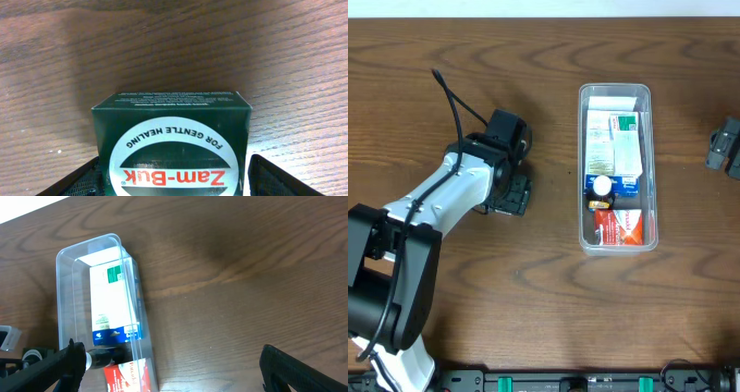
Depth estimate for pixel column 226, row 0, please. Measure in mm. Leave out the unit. 84
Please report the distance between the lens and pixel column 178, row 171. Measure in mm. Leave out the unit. 80
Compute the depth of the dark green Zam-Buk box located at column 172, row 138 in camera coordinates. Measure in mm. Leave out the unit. 76
